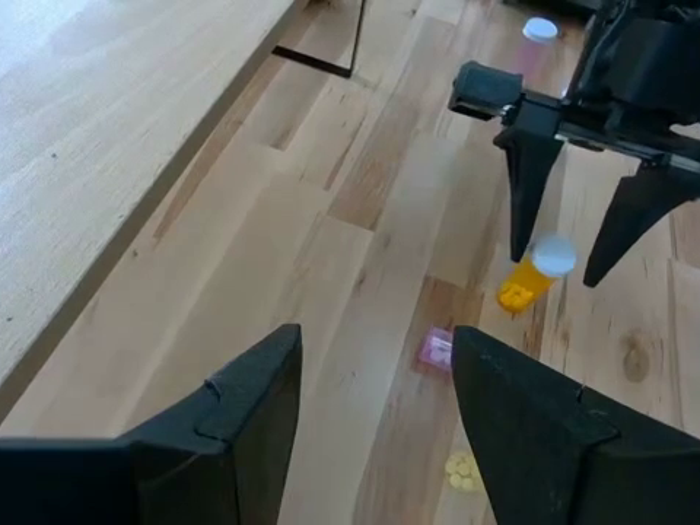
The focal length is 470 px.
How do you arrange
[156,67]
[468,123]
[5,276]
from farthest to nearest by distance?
[468,123]
[156,67]
[5,276]

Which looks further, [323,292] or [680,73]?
[323,292]

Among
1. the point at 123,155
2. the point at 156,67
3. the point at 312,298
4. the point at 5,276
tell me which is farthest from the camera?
the point at 312,298

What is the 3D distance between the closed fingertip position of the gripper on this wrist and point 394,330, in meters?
0.205

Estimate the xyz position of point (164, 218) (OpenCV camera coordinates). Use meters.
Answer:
(-0.132, -0.031, 0.333)

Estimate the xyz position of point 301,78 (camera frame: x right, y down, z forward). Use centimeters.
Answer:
(-4.4, -16.6, 42.6)

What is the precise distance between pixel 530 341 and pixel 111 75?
0.939 feet

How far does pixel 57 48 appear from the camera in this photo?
0.644 feet

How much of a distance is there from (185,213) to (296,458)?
185 millimetres

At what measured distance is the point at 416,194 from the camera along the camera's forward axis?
0.373m

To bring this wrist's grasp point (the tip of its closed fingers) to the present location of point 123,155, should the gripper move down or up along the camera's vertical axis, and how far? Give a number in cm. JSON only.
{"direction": "up", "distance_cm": 6.0}

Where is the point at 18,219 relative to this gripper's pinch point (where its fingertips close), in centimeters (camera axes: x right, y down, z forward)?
(-11.9, -3.4, 4.5)

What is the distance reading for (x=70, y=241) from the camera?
15.3cm

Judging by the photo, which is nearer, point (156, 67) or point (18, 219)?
point (18, 219)

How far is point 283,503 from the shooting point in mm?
253

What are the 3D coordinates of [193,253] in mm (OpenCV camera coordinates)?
(-108, -6, 322)

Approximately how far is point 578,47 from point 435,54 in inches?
6.53

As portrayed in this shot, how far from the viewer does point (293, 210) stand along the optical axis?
35.0cm

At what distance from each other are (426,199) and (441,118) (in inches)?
3.72

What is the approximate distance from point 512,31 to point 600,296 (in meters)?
0.315

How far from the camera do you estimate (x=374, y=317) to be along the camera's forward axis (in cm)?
31.5

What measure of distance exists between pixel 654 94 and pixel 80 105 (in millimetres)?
263

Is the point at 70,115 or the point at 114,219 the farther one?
the point at 70,115

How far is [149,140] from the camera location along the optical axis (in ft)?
0.583

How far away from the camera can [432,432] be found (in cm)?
28.2

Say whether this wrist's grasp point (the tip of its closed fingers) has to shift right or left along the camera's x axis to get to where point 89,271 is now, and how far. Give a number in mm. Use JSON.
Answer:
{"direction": "left", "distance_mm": 92}

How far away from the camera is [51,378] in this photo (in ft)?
0.881
